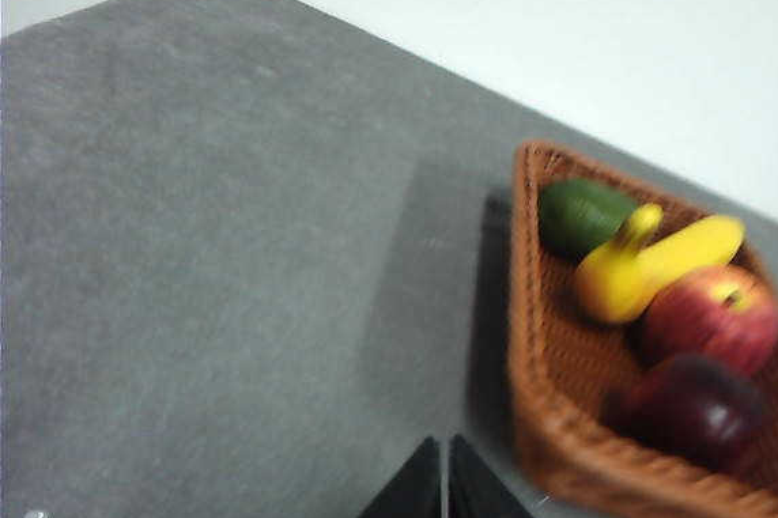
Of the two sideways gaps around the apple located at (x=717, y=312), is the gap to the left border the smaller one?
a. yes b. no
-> b. no
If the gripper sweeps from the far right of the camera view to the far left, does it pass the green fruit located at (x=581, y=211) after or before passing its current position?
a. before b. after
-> a. before
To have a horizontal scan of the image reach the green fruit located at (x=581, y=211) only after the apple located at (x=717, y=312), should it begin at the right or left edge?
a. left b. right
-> b. right
